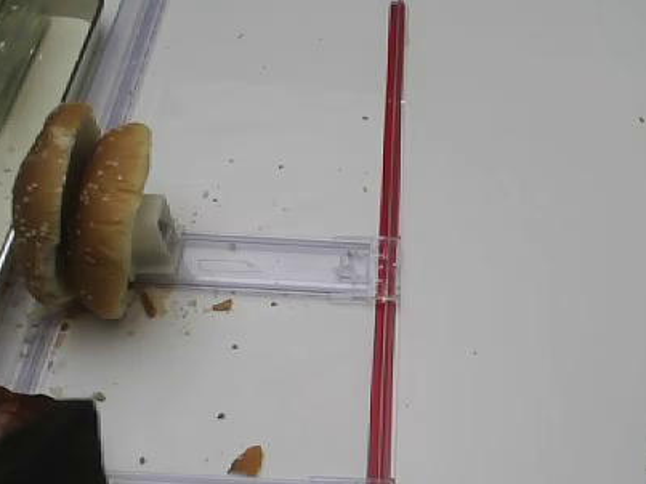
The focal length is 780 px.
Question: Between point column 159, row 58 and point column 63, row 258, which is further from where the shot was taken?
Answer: Point column 159, row 58 is the more distant one.

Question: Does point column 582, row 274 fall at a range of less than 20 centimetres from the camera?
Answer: no

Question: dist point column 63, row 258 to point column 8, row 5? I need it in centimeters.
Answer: It's about 18.7 centimetres.

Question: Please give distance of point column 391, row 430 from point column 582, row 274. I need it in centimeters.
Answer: roughly 13.1 centimetres

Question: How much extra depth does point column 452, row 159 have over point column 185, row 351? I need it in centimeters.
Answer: 7.0 centimetres more distance.

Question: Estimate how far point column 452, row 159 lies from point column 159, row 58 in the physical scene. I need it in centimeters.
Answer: Straight line: 19.6 centimetres.

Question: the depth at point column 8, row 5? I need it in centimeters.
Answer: Around 45.5 centimetres.

